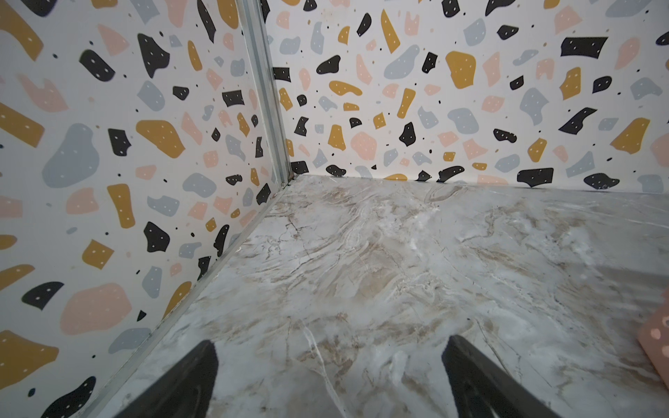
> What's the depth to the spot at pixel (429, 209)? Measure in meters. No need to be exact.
0.40 meters
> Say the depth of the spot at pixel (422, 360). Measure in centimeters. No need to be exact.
22 centimeters
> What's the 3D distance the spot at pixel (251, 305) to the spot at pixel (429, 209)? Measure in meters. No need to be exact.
0.31 meters
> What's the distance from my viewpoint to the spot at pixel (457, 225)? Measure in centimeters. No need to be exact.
36 centimeters
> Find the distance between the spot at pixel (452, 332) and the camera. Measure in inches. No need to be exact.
9 inches
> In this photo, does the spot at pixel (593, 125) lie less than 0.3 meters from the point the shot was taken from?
no
